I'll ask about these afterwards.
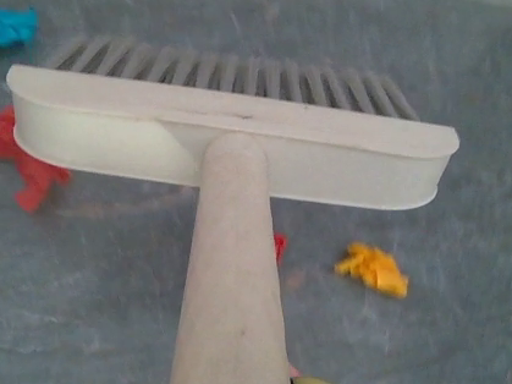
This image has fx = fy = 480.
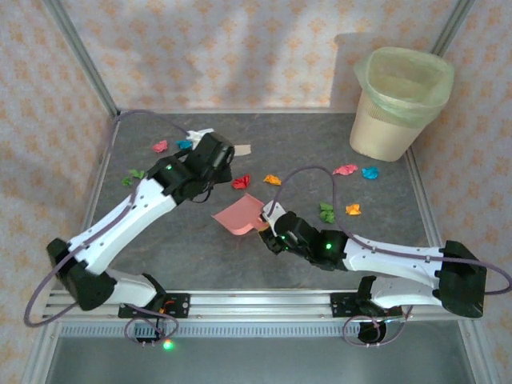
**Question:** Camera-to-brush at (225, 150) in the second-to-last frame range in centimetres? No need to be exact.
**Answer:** about 14 cm

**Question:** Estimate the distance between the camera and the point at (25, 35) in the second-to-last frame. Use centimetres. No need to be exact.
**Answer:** about 38 cm

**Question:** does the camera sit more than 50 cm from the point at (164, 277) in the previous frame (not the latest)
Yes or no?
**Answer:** no

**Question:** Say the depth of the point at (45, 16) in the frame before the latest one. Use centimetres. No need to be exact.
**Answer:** about 41 cm

